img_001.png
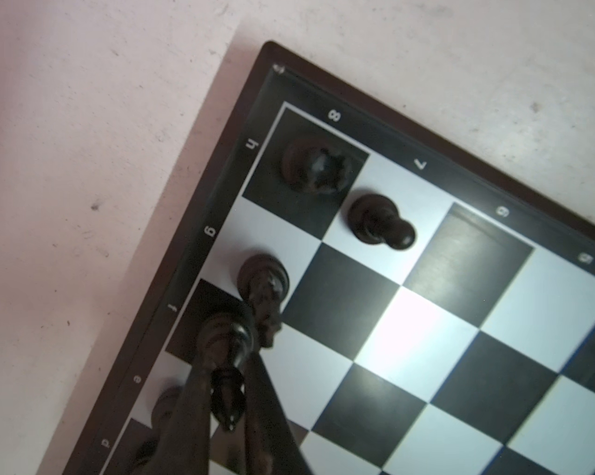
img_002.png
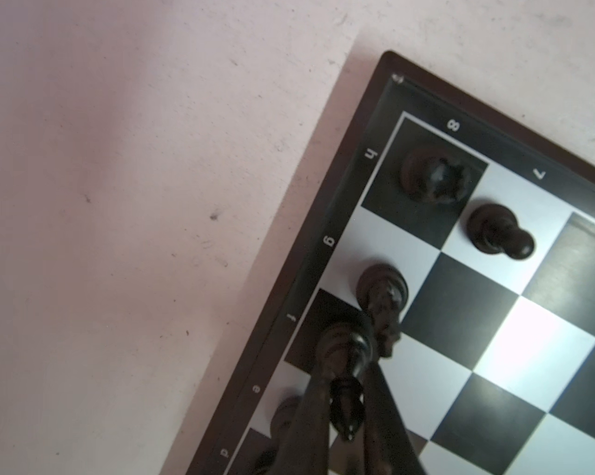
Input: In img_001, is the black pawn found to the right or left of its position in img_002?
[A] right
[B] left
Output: [B] left
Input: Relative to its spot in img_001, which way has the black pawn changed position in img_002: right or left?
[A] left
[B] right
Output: [B] right
